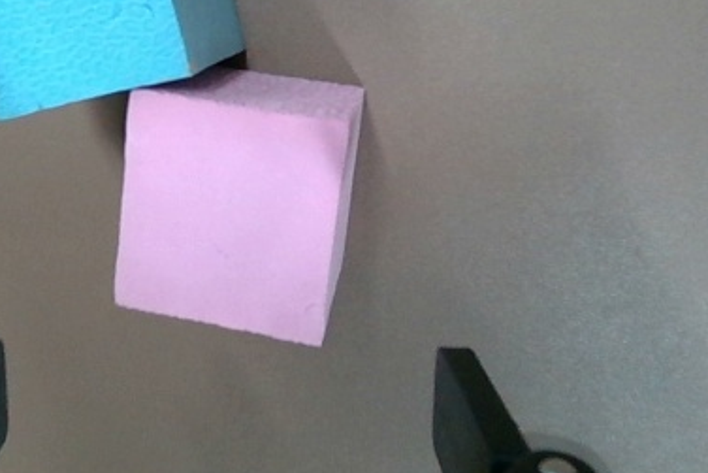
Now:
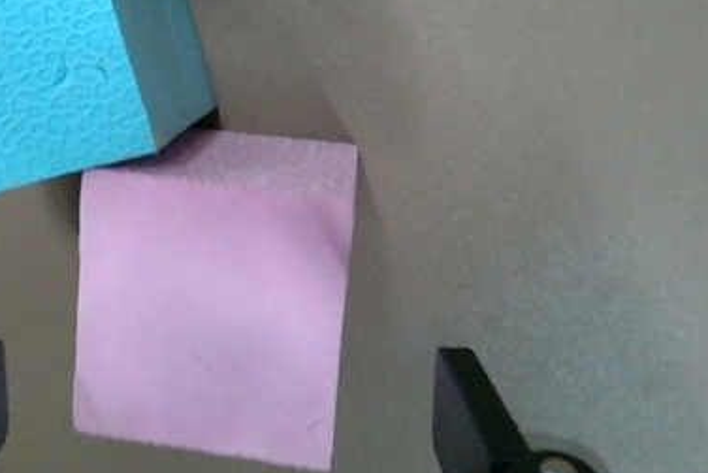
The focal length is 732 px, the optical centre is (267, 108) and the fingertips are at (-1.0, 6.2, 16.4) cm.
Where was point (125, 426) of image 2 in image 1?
[156, 301]
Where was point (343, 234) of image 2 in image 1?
[341, 151]
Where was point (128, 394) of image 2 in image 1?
[160, 275]
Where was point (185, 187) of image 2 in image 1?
[213, 107]
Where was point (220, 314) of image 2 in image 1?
[237, 212]
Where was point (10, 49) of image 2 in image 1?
out of view
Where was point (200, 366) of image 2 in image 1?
[219, 254]
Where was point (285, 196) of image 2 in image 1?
[294, 118]
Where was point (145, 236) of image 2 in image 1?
[180, 145]
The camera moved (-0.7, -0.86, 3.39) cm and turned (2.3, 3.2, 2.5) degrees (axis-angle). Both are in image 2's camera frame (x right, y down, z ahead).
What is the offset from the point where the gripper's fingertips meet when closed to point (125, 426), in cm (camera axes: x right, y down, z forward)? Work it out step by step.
Same point in image 1: (156, 301)
Lens distortion: small
Corrected for the turn = (156, 301) rotated by (-2.3, -3.2, -2.5) degrees = (122, 341)
Shift in y = 341 - 426 = -85 px
Pixels from centre = 341 - 108 = 233 px
Depth = (focal length * move down - pixels from centre * move ahead) / shift = (732 * (-0.86) - 233 * 3.39) / (-85) = (-629.52 - 789.87) / (-85) = -1419.39 / (-85) = 16.7 cm
Right of the camera = (x - centre x) * depth / focal length = (125 - 267) * 16.7 / 732 = -3.2 cm
Down from the camera = (y - centre y) * depth / focal length = (426 - 108) * 16.7 / 732 = 7.3 cm
From the fingertips = (right, down, depth) - fingertips = (-3.2, 7.3, 16.7) - (-1.0, 6.2, 16.4) = (-2.2, 1.1, 0.3) cm
Between the fingers? maybe
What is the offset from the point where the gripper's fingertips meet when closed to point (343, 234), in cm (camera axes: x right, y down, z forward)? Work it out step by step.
Same point in image 1: (341, 151)
Lens distortion: small
Corrected for the turn = (341, 151) rotated by (-2.3, -3.2, -2.5) degrees = (303, 178)
Shift in y = 178 - 234 = -56 px
Pixels from centre = 178 - 108 = 70 px
Depth = (focal length * move down - pixels from centre * move ahead) / shift = (732 * (-0.86) - 70 * 3.39) / (-56) = (-629.52 - 237.3) / (-56) = -866.82 / (-56) = 15.5 cm
Right of the camera = (x - centre x) * depth / focal length = (343 - 267) * 15.5 / 732 = 1.6 cm
Down from the camera = (y - centre y) * depth / focal length = (234 - 108) * 15.5 / 732 = 2.7 cm
From the fingertips = (right, down, depth) - fingertips = (1.6, 2.7, 15.5) - (-1.0, 6.2, 16.4) = (2.6, -3.5, -0.9) cm
Between the fingers? no
